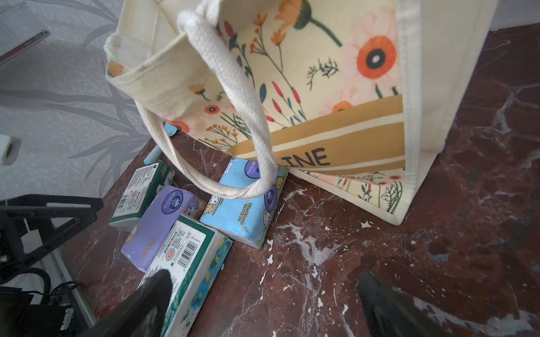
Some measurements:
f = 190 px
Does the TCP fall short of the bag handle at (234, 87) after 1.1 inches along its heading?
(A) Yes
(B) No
A
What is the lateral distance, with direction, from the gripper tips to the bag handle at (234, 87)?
Left: 0.7 inches
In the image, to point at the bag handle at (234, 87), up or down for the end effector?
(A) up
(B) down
A
